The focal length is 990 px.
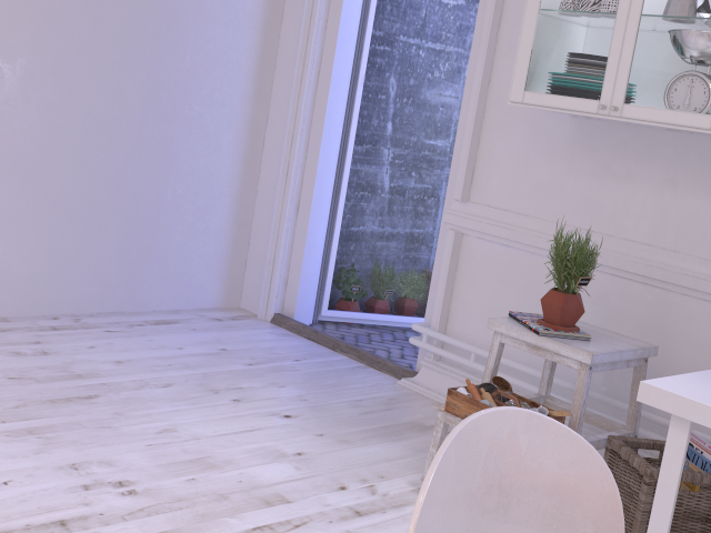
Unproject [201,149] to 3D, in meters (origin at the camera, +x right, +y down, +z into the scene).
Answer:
(-0.75, -0.57, 4.76)

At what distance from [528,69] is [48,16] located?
2038mm

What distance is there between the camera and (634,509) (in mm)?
2954

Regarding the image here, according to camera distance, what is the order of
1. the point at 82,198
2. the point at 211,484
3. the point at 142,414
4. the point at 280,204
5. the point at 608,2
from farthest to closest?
the point at 280,204 > the point at 82,198 > the point at 142,414 > the point at 608,2 > the point at 211,484

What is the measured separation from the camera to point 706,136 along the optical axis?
335 cm

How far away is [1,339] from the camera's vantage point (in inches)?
155

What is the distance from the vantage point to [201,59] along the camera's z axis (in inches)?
182

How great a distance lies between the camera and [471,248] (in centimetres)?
406

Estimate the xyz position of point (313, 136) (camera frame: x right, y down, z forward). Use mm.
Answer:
(-205, -642, 4812)

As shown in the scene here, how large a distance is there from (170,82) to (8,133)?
82 cm

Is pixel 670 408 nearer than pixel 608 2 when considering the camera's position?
Yes

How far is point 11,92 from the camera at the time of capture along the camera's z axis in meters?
4.02

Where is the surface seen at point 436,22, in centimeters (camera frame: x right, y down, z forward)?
(41, -123, 493)

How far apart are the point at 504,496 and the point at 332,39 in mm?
3745

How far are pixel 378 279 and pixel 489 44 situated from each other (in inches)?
62.5

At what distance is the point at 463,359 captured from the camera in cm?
402

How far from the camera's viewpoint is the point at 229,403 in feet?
12.0

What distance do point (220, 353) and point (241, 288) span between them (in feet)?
3.00

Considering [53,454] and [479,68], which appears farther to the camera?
[479,68]

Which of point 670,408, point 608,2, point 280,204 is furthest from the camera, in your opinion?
point 280,204

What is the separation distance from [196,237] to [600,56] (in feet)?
7.76

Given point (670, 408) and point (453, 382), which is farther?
point (453, 382)

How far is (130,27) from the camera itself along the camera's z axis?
433 centimetres
